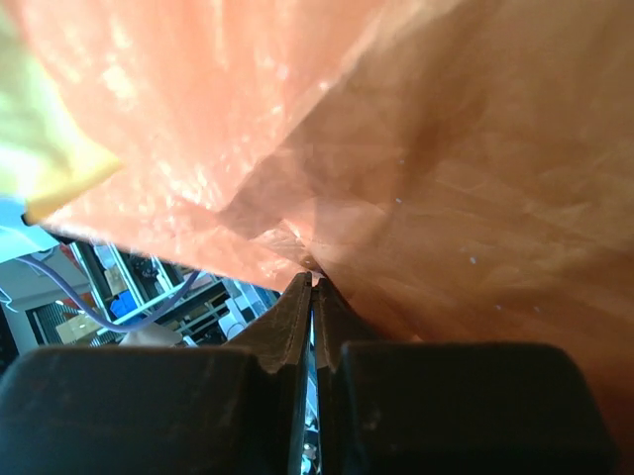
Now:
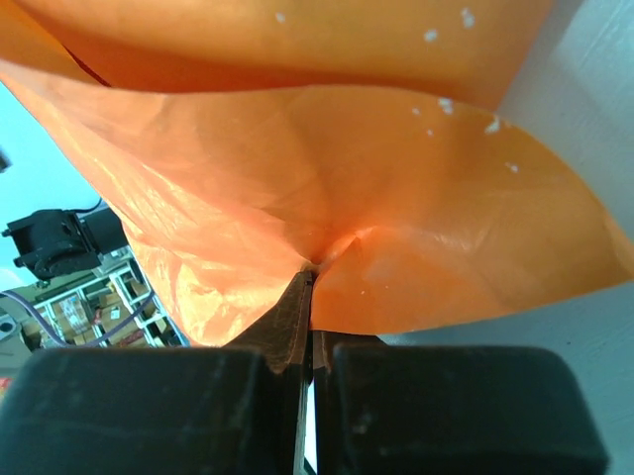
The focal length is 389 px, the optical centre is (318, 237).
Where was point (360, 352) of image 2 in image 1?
on the gripper
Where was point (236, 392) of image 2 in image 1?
on the gripper
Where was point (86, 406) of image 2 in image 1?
on the gripper
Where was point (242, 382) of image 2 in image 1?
on the gripper
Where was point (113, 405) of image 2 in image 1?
on the gripper
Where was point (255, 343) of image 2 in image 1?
on the gripper
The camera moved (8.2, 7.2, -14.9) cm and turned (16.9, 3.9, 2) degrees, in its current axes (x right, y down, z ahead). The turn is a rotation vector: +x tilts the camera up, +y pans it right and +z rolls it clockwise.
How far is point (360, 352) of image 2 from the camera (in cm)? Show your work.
Match in image 1: it moves with the camera, so can't triangulate
Depth by eye ≈ 3.4 cm
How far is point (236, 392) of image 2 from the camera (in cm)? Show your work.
Match in image 1: it moves with the camera, so can't triangulate
Depth by eye ≈ 3.2 cm
